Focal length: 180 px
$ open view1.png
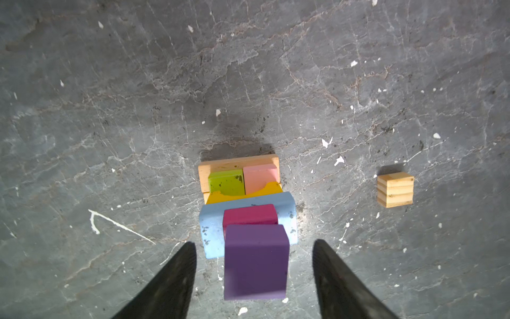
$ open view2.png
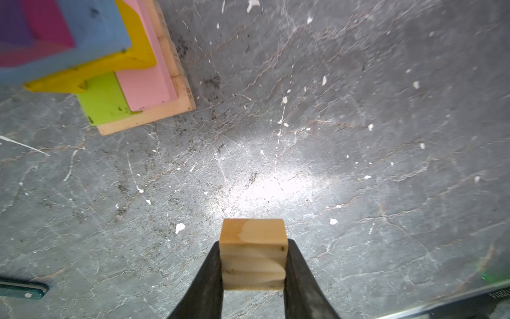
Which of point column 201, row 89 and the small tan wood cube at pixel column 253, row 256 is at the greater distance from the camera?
point column 201, row 89
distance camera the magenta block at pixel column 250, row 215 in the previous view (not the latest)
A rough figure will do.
approx. 4in
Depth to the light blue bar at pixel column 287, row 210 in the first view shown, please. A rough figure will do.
approx. 4in
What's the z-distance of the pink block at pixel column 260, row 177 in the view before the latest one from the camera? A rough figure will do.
approx. 6in
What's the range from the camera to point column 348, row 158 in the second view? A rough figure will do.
approx. 7in
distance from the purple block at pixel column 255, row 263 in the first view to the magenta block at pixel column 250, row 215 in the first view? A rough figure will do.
approx. 1in
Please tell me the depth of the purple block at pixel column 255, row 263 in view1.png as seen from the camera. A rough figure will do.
approx. 3in
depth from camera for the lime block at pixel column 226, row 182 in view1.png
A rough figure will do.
approx. 6in
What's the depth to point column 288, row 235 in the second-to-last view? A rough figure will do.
approx. 5in
